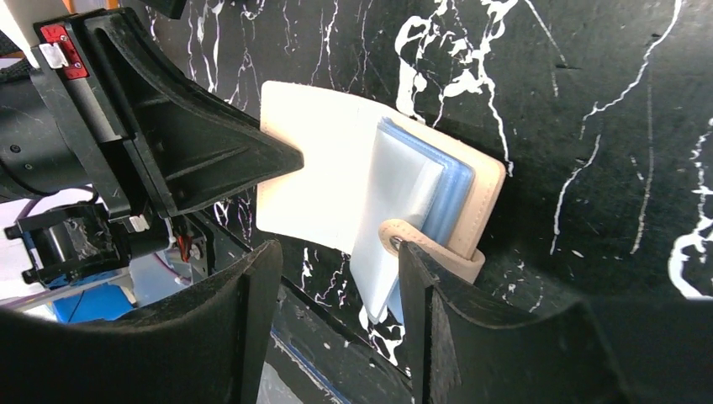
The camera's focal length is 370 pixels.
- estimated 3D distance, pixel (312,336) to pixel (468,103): 242 millimeters
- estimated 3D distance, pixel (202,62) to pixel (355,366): 293 millimeters
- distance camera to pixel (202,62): 324 millimeters
